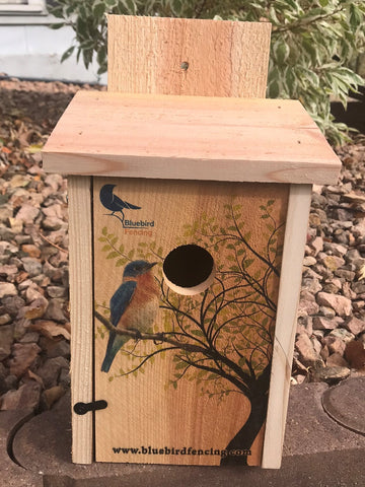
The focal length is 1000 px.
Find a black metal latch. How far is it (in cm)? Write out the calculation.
Pixel: (89, 407)
Opposite edges: (74, 410), (106, 403)
Span in the image = sqrt((106 - 74)**2 + (410 - 403)**2) = 33 px
Actual span ~ 2.6 cm
Distance = focal length * actual span / span in the image = 1000 * 2.6 / 33 = 78.8 cm
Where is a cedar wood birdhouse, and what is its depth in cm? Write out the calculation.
Pixel: (186, 244)
Opposite edges: (179, 463), (192, 21)
Span in the image = sqrt((192 - 179)**2 + (463 - 21)**2) = 442 px
Actual span ~ 33.8 cm
Distance = focal length * actual span / span in the image = 1000 * 33.8 / 442 = 76.5 cm
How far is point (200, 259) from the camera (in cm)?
89.8
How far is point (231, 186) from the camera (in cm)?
71.5
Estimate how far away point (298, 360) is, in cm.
97.5
